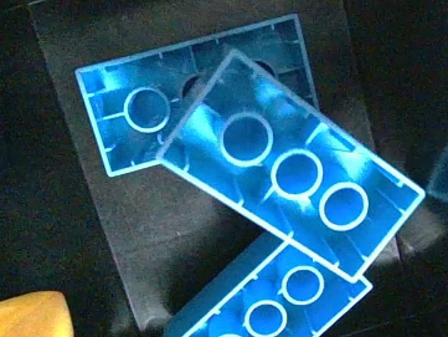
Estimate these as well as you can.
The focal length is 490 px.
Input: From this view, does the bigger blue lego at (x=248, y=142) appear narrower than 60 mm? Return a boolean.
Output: true
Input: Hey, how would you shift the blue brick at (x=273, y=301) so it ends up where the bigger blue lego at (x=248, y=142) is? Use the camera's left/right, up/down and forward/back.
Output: 7 mm to the left / 48 mm up / 20 mm back
